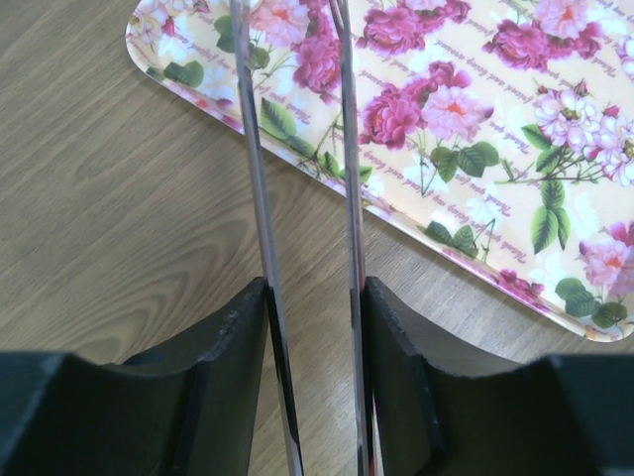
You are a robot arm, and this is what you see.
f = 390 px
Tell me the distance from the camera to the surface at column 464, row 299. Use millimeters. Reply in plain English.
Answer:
I'd say 202 mm.
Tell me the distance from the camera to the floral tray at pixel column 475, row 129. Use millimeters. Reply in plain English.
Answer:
I'd say 208 mm.
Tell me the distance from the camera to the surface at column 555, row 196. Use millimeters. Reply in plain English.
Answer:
I'd say 207 mm.
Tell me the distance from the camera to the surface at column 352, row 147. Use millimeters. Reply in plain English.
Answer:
I'd say 199 mm.
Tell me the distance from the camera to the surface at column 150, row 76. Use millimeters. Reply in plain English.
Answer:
I'd say 190 mm.
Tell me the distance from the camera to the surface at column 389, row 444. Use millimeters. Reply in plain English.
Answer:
I'd say 100 mm.
